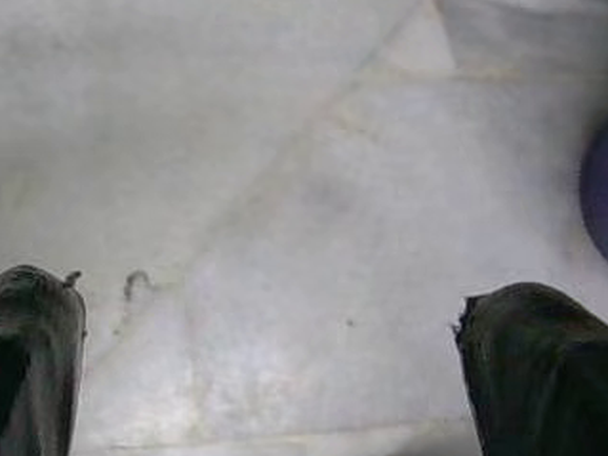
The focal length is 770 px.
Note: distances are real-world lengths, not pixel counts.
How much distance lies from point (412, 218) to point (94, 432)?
12.58 inches

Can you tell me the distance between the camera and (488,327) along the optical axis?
0.317 feet

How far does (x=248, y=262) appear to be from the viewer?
2.068 ft

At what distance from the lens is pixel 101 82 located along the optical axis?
0.610 meters

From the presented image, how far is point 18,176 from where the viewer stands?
0.587 metres

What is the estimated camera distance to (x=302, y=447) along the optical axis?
2.067 feet

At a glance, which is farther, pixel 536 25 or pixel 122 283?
pixel 536 25

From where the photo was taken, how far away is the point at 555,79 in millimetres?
724

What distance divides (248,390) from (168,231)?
0.475ft

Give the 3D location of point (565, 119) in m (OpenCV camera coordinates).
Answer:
(0.231, -0.096, 0.724)

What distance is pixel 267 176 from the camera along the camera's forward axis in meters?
0.641

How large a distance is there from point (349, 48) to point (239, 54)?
0.096 meters

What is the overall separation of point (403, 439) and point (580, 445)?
0.607m

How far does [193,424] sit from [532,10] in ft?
1.543

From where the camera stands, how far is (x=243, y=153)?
0.637 metres

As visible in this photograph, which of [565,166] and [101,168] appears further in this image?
[565,166]

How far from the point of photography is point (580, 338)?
3.15 inches

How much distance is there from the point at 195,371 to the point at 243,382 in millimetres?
40

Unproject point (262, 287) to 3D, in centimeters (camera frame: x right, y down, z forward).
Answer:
(-3.5, 4.9, 63.2)

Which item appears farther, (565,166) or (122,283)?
(565,166)

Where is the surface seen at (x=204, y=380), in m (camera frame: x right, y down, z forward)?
(-0.081, 0.124, 0.613)
